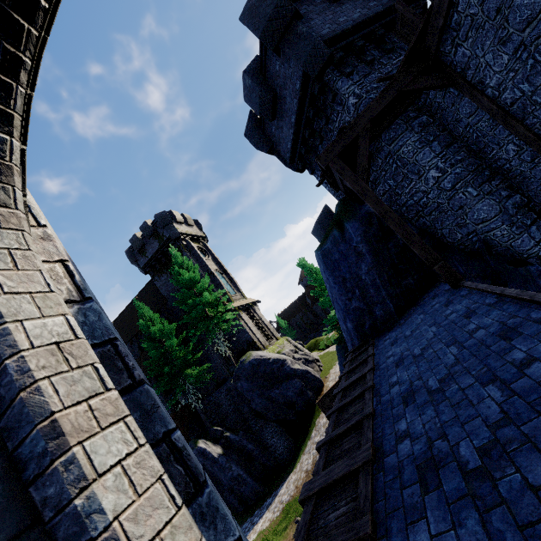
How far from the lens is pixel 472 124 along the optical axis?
7646mm

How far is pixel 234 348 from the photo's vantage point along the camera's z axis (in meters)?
29.9

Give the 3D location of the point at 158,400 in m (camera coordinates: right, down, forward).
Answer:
(-0.55, 0.64, 1.34)

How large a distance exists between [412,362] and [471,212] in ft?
19.6

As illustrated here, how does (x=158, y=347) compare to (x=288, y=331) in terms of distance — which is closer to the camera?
(x=158, y=347)

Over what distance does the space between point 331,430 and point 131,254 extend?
3461 cm

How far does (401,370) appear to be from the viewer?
15.9ft

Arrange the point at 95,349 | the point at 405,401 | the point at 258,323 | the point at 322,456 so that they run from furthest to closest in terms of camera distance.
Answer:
the point at 258,323 > the point at 322,456 > the point at 405,401 > the point at 95,349

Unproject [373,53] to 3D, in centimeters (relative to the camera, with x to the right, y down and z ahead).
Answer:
(367, -768, 977)

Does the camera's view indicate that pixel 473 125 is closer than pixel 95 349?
No

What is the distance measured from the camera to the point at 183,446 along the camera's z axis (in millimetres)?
1159

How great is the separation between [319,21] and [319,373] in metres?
26.0

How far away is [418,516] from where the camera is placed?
2.13 metres

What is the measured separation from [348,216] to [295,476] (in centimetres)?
1790

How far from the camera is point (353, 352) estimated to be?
29.3ft

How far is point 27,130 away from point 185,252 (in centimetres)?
3219

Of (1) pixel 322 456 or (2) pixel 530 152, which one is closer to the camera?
(1) pixel 322 456

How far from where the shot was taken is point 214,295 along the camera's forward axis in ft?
81.0

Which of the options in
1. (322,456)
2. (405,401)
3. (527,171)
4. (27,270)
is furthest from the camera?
(527,171)

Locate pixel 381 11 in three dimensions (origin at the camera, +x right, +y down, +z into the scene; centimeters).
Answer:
(393, -914, 974)

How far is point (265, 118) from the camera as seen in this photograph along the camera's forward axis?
12.6 metres

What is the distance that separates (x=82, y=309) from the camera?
1.28m

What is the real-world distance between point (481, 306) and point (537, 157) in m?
4.75
